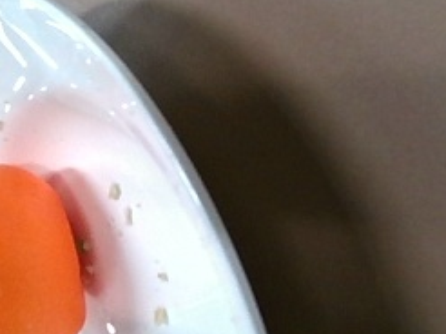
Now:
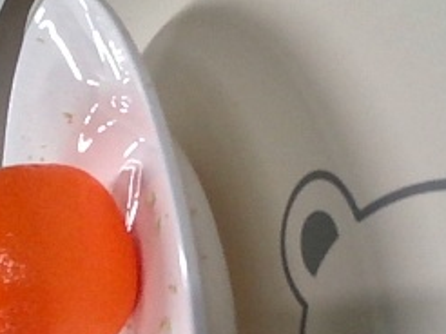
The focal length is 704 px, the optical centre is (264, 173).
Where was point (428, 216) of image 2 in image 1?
out of view
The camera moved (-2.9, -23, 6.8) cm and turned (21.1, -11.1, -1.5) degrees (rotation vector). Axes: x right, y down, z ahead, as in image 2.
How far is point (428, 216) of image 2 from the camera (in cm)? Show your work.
Match in image 1: out of view, so can't triangulate
Estimated depth ~ 14.2 cm
